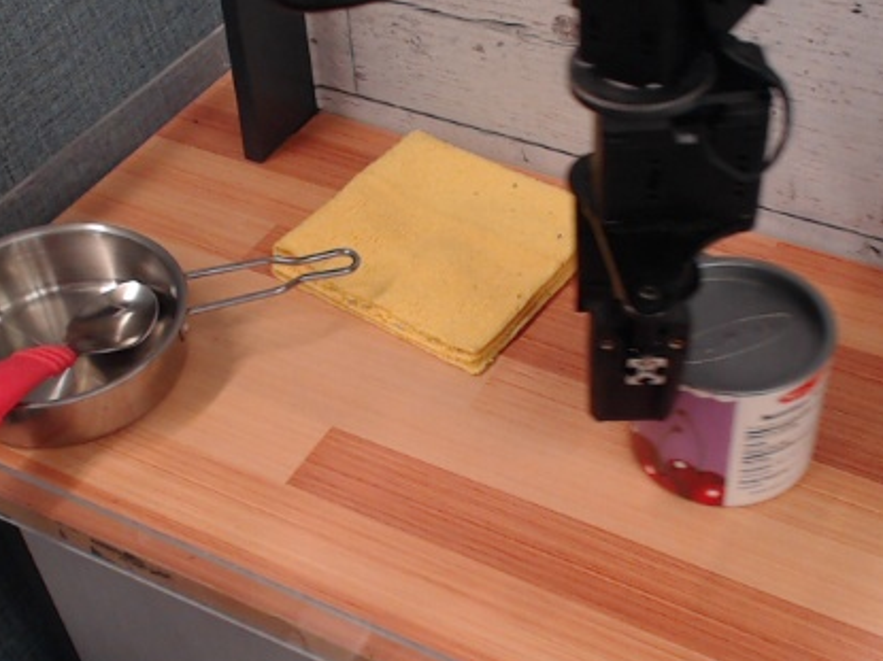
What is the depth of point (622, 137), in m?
0.357
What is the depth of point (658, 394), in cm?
40.4
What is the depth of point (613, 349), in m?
0.377
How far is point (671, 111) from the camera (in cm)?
34.6
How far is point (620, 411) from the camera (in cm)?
40.9
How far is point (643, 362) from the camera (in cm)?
37.0
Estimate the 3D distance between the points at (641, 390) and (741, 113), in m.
0.093
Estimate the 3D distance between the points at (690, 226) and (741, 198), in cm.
1.7
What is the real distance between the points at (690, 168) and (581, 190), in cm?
6.3
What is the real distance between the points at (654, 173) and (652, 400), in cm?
7.6
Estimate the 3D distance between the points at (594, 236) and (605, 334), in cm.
7.3
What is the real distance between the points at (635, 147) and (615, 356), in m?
0.061
